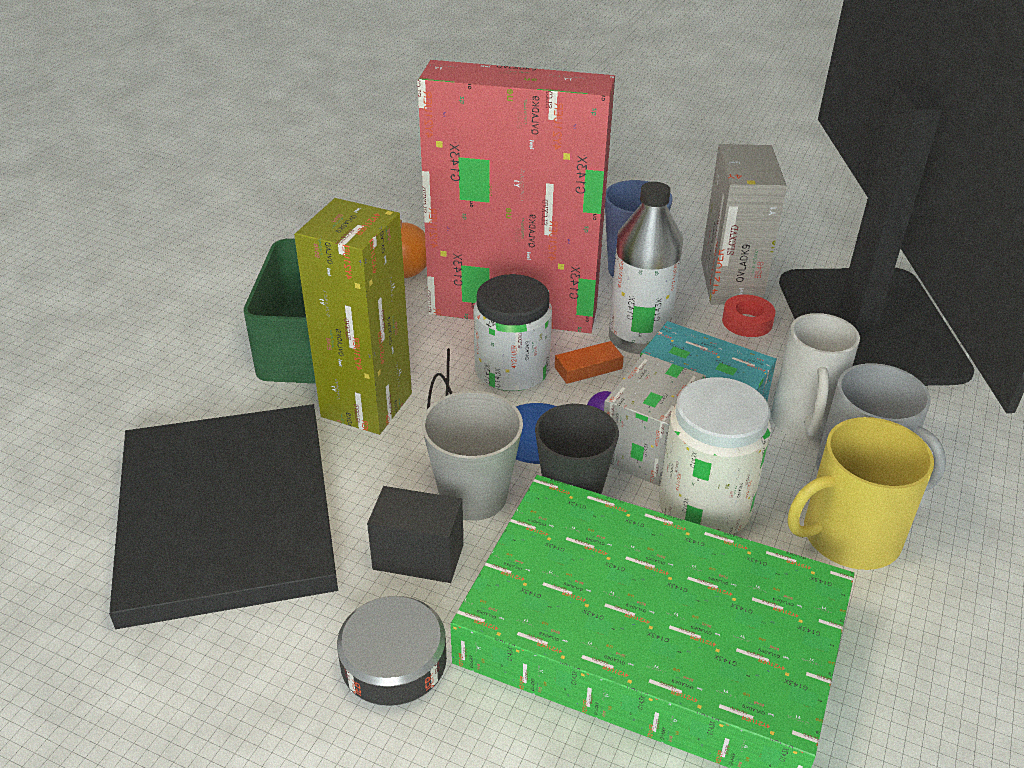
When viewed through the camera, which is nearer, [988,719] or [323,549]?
[988,719]

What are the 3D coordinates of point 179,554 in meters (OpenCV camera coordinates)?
(-0.286, 0.146, 0.873)

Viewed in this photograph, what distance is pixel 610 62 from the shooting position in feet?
5.801

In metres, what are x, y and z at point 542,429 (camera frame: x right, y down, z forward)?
(0.028, 0.042, 0.929)

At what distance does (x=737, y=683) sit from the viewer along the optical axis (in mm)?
744

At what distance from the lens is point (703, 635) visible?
77.7cm

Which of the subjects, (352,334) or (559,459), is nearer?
(559,459)

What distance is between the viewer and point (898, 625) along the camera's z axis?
0.852 metres

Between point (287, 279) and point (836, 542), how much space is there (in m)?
0.670

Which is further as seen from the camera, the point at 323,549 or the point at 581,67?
the point at 581,67

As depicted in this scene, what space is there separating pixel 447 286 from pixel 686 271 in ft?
1.020

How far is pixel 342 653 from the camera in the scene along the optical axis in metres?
0.784

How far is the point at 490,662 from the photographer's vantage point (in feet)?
2.603

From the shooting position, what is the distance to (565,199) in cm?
105.7

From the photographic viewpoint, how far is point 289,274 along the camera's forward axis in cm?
117.8

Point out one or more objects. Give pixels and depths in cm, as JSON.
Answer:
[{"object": "cup", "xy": [576, 441], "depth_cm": 95.9}]

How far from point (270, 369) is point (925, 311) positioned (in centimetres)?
74.9

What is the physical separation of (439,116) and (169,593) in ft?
1.717
